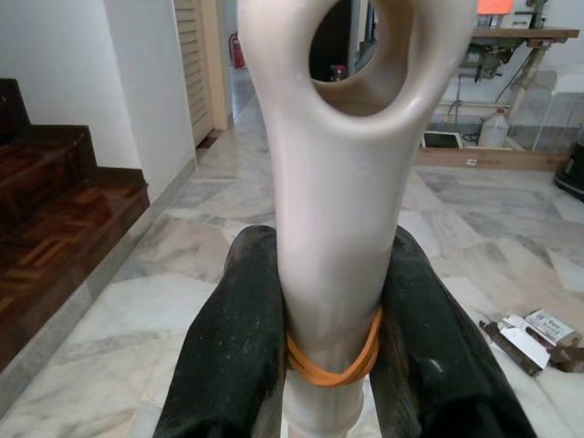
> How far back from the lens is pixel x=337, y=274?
approx. 62 mm
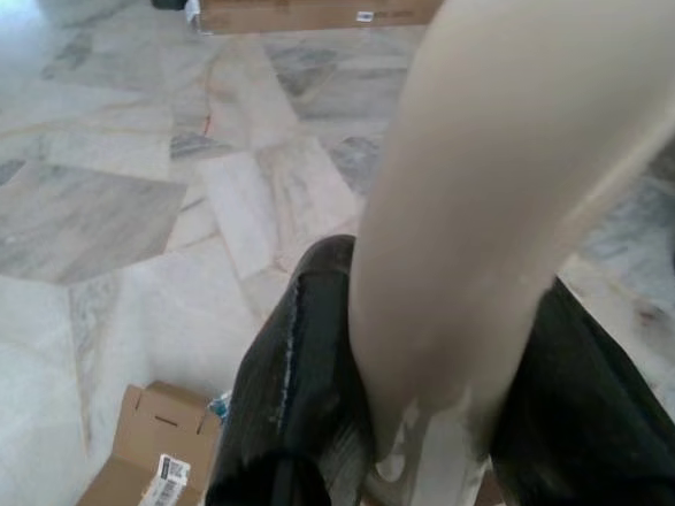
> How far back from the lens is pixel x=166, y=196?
approx. 1029 mm
